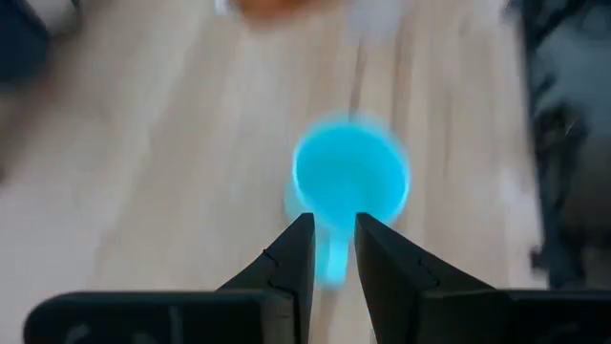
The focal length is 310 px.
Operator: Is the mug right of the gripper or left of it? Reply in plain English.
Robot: The mug lies to the gripper's right.
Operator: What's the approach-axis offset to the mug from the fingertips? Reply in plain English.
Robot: Projected onto the approach axis, the distance from the fingertips to the mug comes to 0.172 m.
